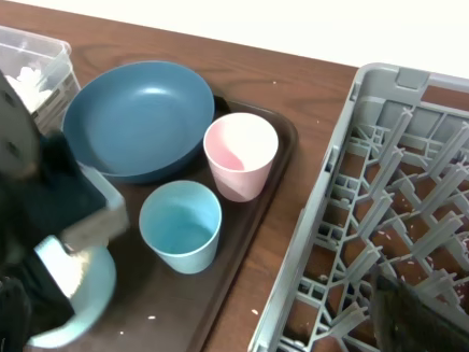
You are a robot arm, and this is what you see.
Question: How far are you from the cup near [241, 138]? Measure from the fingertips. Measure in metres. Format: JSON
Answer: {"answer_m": 0.307}

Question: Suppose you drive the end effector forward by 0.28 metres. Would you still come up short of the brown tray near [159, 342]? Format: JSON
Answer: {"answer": false}

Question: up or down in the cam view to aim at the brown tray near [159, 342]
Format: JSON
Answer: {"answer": "down"}

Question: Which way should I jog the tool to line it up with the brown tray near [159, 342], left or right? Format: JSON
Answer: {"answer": "left"}

